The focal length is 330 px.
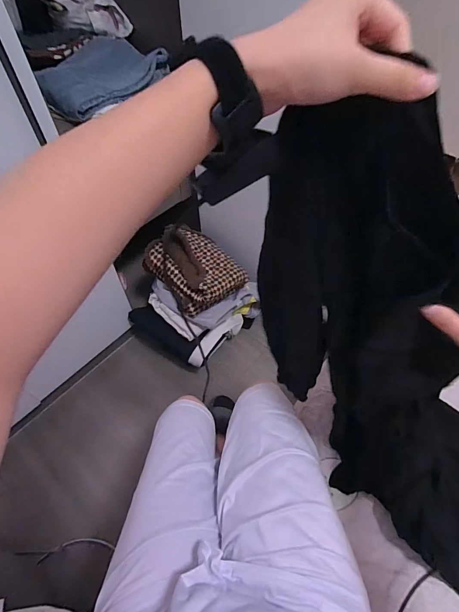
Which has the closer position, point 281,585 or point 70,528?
point 281,585

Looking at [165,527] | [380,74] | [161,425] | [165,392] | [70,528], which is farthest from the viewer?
[165,392]

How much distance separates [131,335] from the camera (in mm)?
1292

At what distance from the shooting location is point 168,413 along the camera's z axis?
69.2cm

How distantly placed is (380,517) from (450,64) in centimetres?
169.9

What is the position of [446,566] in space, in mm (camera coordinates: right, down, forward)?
(332, 399, 511)

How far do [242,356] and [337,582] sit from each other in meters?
0.929

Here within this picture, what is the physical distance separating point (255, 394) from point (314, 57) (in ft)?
1.706

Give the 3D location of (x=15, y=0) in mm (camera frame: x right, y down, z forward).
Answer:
(-546, -779, 851)

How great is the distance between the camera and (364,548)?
556mm

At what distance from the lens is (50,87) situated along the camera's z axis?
0.800 m

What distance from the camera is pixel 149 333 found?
4.138 feet

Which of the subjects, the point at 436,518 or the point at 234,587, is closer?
the point at 234,587

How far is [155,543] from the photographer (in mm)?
483

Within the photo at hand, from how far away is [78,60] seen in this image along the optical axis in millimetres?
949

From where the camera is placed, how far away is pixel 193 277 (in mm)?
1036

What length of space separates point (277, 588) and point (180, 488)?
0.643 feet

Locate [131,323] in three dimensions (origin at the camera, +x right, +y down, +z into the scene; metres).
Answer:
(-0.372, 0.066, 1.271)

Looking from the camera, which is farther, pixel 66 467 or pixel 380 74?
pixel 66 467

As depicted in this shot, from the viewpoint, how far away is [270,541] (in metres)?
0.459

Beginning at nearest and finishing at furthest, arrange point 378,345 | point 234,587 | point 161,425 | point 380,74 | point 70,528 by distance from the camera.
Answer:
1. point 380,74
2. point 378,345
3. point 234,587
4. point 161,425
5. point 70,528

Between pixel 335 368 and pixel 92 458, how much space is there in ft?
3.081

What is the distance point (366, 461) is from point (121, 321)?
0.946 meters
